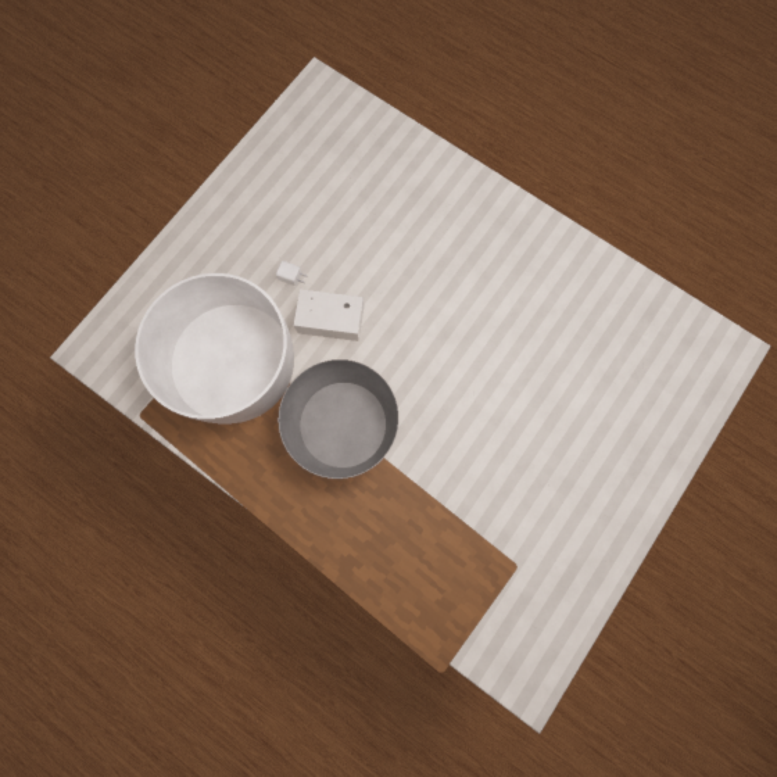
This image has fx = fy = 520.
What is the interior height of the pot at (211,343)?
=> 4.5in
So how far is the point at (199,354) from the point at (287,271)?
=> 8.6in
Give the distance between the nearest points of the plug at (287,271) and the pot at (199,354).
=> 2.3in
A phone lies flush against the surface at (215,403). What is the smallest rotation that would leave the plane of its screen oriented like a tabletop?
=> 0°
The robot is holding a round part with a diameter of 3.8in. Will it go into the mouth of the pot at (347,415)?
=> yes
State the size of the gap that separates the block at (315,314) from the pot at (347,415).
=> 2.5in
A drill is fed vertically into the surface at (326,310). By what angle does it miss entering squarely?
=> 0°
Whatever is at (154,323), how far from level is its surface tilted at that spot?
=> 89°
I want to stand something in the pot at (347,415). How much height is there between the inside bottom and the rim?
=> 3.3in
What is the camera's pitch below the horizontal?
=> 79°
